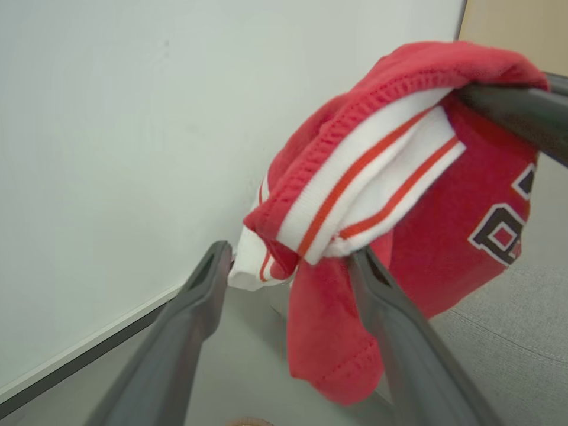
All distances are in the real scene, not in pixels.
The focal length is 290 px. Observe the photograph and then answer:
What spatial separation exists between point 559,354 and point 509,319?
0.192 ft

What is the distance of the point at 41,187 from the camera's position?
480 millimetres

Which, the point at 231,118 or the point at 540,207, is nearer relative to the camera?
the point at 540,207

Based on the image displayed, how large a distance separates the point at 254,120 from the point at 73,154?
40.6 centimetres

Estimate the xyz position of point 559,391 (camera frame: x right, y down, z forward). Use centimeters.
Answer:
(30.9, 20.0, 29.8)

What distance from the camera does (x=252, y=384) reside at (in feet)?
1.996

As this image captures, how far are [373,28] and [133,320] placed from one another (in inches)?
42.96

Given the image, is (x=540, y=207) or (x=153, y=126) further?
(x=153, y=126)

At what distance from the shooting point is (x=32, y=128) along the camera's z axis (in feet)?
1.458

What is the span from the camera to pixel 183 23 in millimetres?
545

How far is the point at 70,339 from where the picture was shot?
0.600 metres

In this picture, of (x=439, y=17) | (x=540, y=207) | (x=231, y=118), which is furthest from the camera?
(x=439, y=17)

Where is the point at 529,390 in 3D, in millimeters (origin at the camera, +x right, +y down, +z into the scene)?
(283, 205, 310)

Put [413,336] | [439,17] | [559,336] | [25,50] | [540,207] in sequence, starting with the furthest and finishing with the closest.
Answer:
[439,17], [540,207], [25,50], [559,336], [413,336]

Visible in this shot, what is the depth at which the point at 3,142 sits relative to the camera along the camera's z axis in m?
0.424

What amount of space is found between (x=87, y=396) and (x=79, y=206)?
1.351ft

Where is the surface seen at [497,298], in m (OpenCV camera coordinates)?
(0.273, 0.109, 0.357)

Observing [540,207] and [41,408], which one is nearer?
[540,207]

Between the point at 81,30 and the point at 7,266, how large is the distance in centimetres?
41.3

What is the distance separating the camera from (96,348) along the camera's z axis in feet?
2.130

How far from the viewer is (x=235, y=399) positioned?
582 mm

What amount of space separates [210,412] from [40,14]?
2.422 ft

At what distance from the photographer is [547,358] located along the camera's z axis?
0.310 meters
